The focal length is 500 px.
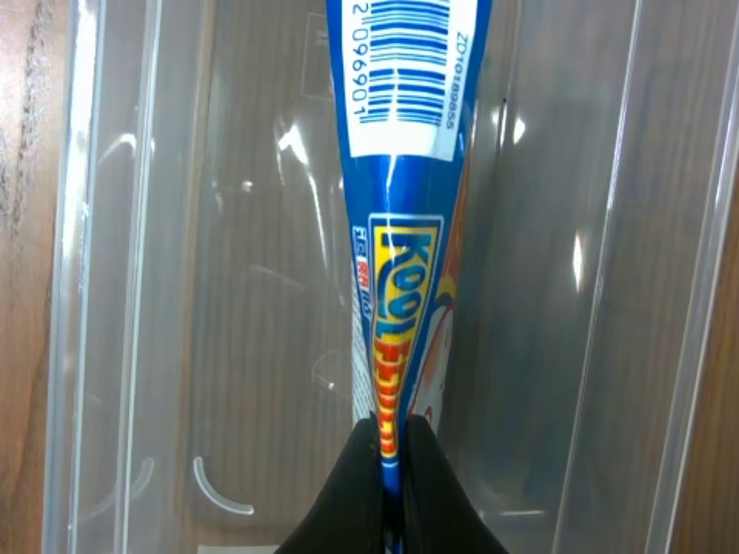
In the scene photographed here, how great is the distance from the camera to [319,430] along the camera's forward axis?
19.8 centimetres

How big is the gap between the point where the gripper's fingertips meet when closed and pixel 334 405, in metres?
0.106

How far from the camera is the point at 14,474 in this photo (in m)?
0.178

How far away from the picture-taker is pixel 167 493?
18.9 cm

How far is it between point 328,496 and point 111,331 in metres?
0.141

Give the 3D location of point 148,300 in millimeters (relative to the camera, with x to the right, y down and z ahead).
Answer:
(-78, 8, 179)

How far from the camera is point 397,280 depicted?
7.6 centimetres

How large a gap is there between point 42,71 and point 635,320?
0.251 meters

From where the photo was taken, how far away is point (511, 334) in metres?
0.212

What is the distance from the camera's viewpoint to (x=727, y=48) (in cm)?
21.7

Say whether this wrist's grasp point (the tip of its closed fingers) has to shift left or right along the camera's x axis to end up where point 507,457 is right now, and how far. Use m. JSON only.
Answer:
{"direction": "right", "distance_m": 0.057}

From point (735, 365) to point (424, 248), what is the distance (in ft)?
0.803

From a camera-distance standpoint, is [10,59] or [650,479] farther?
[650,479]

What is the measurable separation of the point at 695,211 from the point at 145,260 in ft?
0.773

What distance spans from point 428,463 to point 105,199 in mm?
150

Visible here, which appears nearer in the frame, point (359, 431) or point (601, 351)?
point (359, 431)

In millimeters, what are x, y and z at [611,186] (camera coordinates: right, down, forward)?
(106, -39, 213)

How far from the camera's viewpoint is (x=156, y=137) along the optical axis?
0.173 metres

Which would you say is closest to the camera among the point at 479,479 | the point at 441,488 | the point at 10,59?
the point at 441,488

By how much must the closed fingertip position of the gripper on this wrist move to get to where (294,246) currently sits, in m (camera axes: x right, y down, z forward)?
(-0.032, -0.046, 0.093)

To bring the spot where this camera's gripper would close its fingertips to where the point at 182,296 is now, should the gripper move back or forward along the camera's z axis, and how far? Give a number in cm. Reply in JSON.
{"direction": "forward", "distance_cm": 8.6}

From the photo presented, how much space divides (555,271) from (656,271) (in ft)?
0.176

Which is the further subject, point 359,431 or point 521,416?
point 521,416

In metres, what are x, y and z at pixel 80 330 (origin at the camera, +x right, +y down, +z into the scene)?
(-0.099, 0.018, 0.176)

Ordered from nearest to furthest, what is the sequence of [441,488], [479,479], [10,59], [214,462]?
1. [441,488]
2. [10,59]
3. [214,462]
4. [479,479]

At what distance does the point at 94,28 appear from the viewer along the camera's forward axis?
0.166 m

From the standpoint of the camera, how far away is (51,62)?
16.4cm
